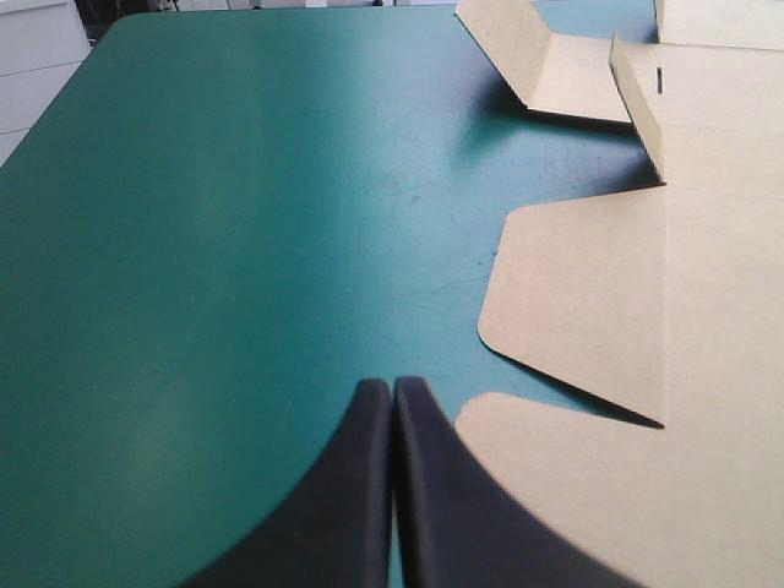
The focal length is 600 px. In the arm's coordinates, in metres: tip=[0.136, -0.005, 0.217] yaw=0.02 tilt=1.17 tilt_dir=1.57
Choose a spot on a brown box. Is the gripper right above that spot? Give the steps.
Brown box: pixel (686, 491)
Where the gripper would land: below the image
Offset right in the image ≈ 0.136 m
Offset up in the image ≈ 0.058 m
Image right, in the arm's axes = (cos(yaw), sin(yaw)) = (cos(0.02), sin(0.02)) = (1.000, 0.020)
Image up, in the arm's axes = (-sin(yaw), cos(yaw)) = (-0.020, 1.000)
Move = offset right × image right + offset up × image up = 0.136 × (1.000, 0.020) + 0.058 × (-0.020, 1.000) = (0.135, 0.061) m
New position = tip + move = (0.136, -0.005) + (0.135, 0.061) = (0.271, 0.056) m
Length of the move = √(0.135² + 0.061²) = 0.148 m
Lined up (within 0.02 m)? 0.148 ≥ 0.02, so no
